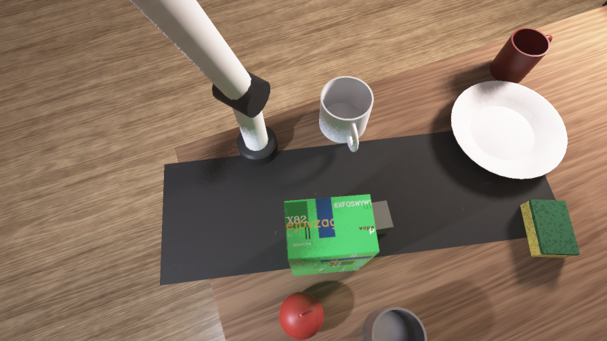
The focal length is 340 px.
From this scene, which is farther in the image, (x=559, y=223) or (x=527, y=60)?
(x=527, y=60)

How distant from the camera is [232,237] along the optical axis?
1.820 ft

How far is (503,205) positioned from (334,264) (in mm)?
329

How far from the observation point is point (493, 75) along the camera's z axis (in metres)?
0.672

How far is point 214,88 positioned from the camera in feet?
1.442

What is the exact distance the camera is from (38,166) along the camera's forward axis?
128.2 centimetres

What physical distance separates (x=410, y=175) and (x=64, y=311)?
1.158 metres

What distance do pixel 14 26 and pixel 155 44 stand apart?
679 mm

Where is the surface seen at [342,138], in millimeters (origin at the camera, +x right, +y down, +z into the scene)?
(69, -57, 603)

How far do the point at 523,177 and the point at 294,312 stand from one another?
0.431 meters

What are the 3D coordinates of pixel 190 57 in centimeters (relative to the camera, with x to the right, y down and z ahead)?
(-10.9, -10.9, 32.7)

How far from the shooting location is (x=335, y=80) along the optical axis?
579 millimetres

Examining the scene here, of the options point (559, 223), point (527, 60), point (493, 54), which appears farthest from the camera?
point (493, 54)

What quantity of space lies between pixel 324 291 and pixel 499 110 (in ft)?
1.525

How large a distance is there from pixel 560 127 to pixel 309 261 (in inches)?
20.76

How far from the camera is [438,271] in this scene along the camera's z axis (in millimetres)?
531

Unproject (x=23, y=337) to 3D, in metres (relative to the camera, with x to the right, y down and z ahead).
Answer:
(-0.870, 0.521, 1.055)

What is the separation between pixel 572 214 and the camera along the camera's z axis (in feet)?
1.851

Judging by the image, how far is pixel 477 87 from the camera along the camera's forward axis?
0.637 m

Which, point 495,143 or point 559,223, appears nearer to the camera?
point 559,223

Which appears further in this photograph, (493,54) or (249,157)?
(493,54)

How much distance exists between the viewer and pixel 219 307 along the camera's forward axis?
0.514 meters

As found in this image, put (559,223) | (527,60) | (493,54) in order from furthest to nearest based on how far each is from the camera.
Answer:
(493,54), (527,60), (559,223)
